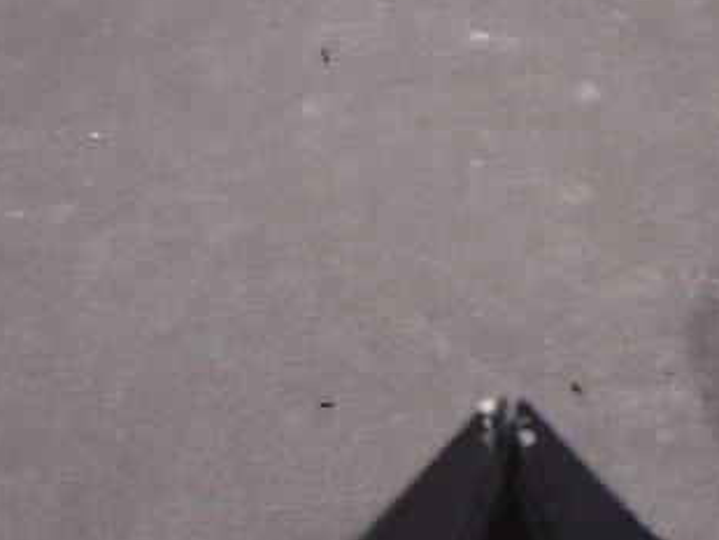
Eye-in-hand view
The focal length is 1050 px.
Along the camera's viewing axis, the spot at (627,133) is 43.5 centimetres out.
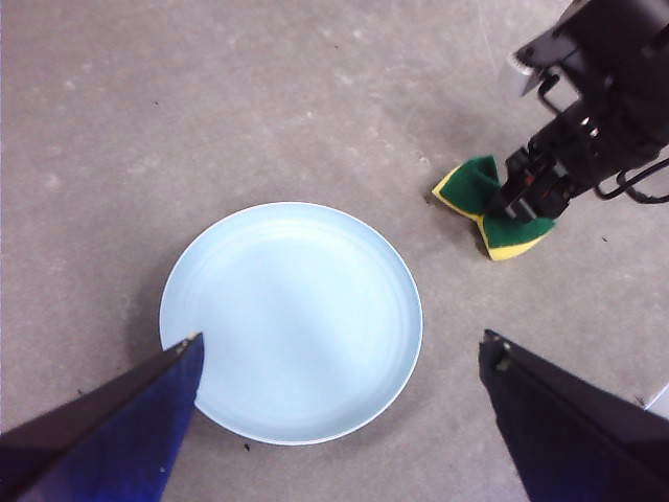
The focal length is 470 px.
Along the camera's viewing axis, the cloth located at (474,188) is 45.7 centimetres out.
